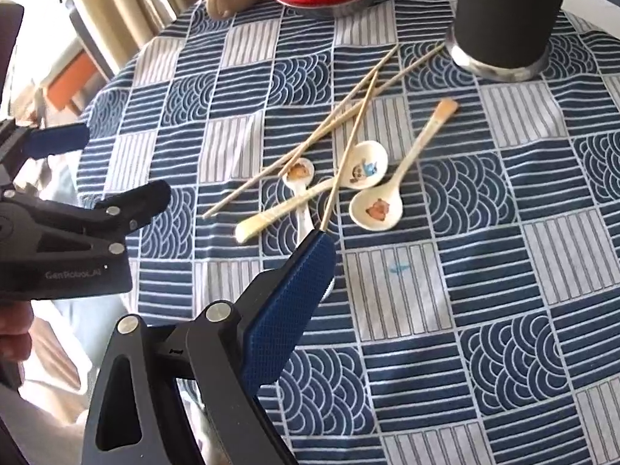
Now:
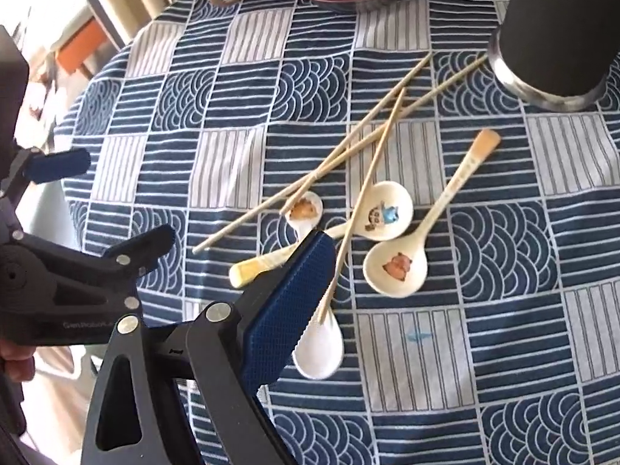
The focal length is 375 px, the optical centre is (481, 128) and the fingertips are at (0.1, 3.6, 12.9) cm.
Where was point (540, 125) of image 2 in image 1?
[492, 93]
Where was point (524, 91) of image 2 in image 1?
[478, 68]
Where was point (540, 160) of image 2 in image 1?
[493, 120]
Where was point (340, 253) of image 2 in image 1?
[329, 203]
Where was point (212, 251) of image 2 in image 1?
[219, 216]
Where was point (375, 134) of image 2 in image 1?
[355, 108]
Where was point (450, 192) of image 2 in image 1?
[417, 147]
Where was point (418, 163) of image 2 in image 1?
[391, 129]
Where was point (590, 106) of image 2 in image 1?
[535, 76]
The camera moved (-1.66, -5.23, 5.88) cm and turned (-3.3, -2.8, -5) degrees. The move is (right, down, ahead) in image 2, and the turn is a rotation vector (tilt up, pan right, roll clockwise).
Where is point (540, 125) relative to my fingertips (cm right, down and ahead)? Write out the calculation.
In image 1: (492, 93)
Lens distortion: small
With the camera's turn undone = (492, 93) rotated by (3.3, 2.8, 5) degrees = (514, 73)
Shift in y = 73 - 125 = -52 px
Pixels from centre = 73 - 128 = -55 px
Depth = (focal length * move down - pixels from centre * move ahead) / shift = (375 * (-5.23) - (-55) * 5.88) / (-52) = (-1961.25 - (-323.4)) / (-52) = -1637.85 / (-52) = 31.5 cm
Right of the camera = (x - centre x) * depth / focal length = (540 - 481) * 31.5 / 375 = 5.0 cm
Down from the camera = (y - centre y) * depth / focal length = (125 - 128) * 31.5 / 375 = -0.3 cm
Offset = (right, down, depth) - fingertips = (5.0, -0.3, 31.5) - (0.1, 3.6, 12.9) = (4.9, -3.9, 18.6) cm
Between the fingers? no
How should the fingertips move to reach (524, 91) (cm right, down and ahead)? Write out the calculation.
In image 1: (478, 68)
Lens distortion: small
With the camera's turn undone = (478, 68) rotated by (3.3, 2.8, 5) degrees = (503, 46)
Shift in y = 46 - 91 = -45 px
Pixels from centre = 46 - 128 = -82 px
Depth = (focal length * move down - pixels from centre * move ahead) / shift = (375 * (-5.23) - (-82) * 5.88) / (-45) = (-1961.25 - (-482.16)) / (-45) = -1479.09 / (-45) = 32.9 cm
Right of the camera = (x - centre x) * depth / focal length = (524 - 481) * 32.9 / 375 = 3.8 cm
Down from the camera = (y - centre y) * depth / focal length = (91 - 128) * 32.9 / 375 = -3.2 cm
Offset = (right, down, depth) - fingertips = (3.8, -3.2, 32.9) - (0.1, 3.6, 12.9) = (3.7, -6.8, 20.0) cm
Between the fingers? no
